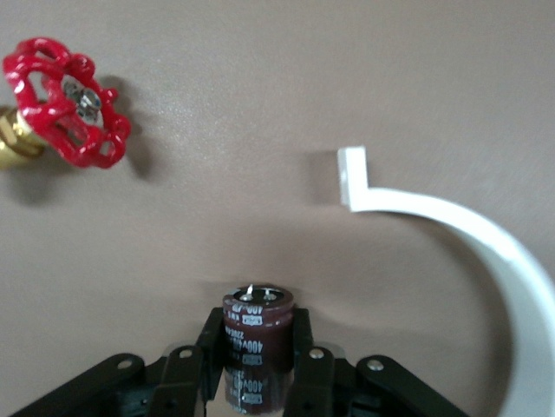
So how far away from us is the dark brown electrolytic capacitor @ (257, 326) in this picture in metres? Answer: 0.130 metres
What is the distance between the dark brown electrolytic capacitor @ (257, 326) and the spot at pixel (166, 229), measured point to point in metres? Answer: 0.066 metres
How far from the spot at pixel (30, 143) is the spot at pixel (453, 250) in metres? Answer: 0.192 metres
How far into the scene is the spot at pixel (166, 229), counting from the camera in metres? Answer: 0.161 metres
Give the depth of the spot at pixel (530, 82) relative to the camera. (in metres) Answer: 0.154 metres
